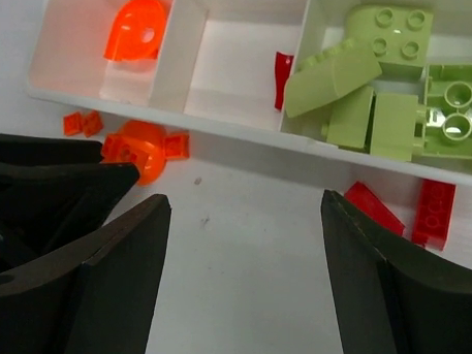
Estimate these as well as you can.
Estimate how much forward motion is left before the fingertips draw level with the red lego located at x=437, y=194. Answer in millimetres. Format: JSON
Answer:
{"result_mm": 33}
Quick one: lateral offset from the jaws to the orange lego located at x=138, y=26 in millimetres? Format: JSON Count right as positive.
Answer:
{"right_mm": -78}
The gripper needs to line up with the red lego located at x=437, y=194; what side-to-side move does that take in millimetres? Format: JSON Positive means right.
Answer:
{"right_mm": 96}
